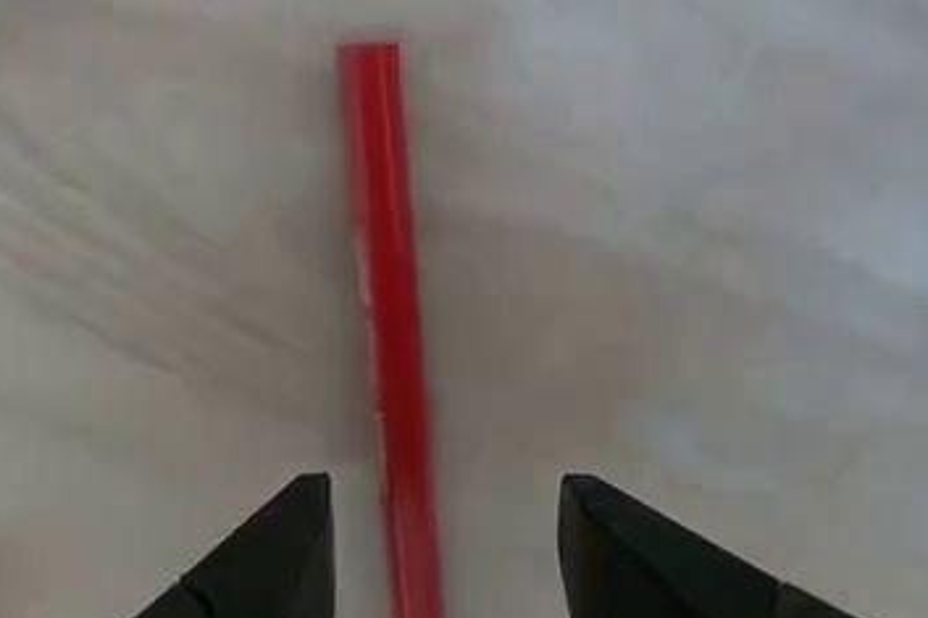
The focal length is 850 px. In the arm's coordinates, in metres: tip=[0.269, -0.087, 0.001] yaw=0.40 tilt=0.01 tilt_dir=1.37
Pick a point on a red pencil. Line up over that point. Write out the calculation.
Red pencil: at (387, 374)
Going straight down, the gripper lands at: (443, 461)
Error right in the image: about -0.008 m
Error up in the image: about 0.014 m
Image right, in the arm's axes = (cos(yaw), sin(yaw)) = (cos(0.40), sin(0.40)) = (0.921, 0.389)
Image up, in the arm's axes = (-sin(yaw), cos(yaw)) = (-0.389, 0.921)
Move = error right * image right + error up * image up = -0.008 * (0.921, 0.389) + 0.014 * (-0.389, 0.921) = (-0.013, 0.010) m
Goal = tip + move = (0.269, -0.087) + (-0.013, 0.010) = (0.256, -0.077) m
Length of the move = sqrt((-0.013)^2 + 0.010^2) = 0.016 m
Lined up already (within 0.02 m)? 0.016 < 0.02, so yes
